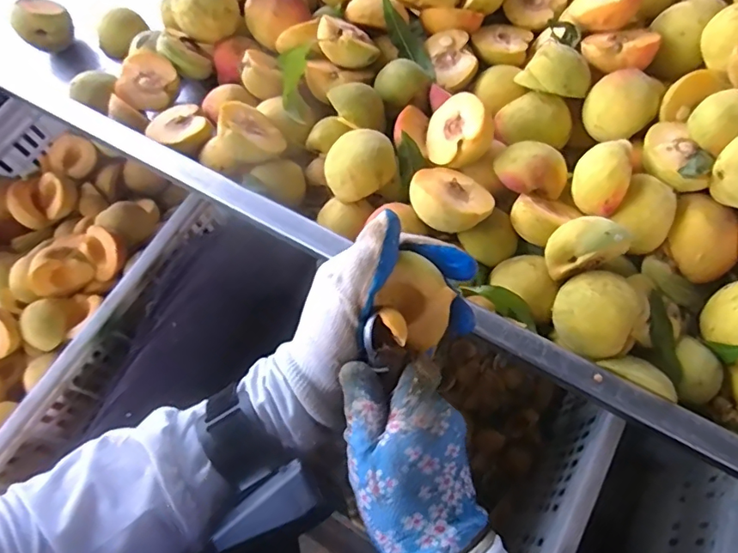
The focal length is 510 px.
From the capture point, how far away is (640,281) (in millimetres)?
381

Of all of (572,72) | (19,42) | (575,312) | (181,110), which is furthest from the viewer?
(19,42)

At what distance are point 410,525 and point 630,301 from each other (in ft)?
0.67

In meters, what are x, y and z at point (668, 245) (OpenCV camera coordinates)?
(0.233, -0.024, 0.387)

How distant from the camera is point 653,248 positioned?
0.39 meters

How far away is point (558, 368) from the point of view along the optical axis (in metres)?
0.35

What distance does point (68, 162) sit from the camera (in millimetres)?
729

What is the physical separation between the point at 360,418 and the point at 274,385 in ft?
0.19

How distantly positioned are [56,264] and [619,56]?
61.4 cm

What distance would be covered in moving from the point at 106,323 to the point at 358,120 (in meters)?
0.38

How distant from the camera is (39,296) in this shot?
2.020ft

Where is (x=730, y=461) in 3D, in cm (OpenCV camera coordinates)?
(22.6, 11.6, 31.0)

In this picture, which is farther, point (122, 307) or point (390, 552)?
point (122, 307)

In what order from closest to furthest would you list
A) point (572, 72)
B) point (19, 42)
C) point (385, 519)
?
point (385, 519) < point (572, 72) < point (19, 42)

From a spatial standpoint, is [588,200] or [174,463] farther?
[588,200]

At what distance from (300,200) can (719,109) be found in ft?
1.15

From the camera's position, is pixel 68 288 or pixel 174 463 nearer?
pixel 174 463

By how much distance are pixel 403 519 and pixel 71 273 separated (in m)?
0.53

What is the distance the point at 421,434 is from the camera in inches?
10.89

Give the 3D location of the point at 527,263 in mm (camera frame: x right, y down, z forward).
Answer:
(126, -11, 398)

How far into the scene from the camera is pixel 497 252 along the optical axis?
0.42m

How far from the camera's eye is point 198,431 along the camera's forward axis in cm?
30.8

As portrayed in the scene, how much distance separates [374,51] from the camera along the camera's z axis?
494mm
